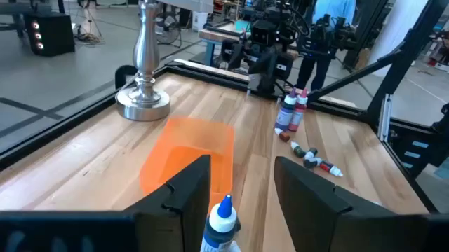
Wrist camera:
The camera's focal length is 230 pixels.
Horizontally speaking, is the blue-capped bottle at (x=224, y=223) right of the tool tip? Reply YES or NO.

NO

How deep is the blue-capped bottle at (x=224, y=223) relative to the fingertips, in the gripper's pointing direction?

Roughly 9.5cm

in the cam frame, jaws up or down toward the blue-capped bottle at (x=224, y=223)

Down

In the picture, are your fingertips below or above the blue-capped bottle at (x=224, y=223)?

Above

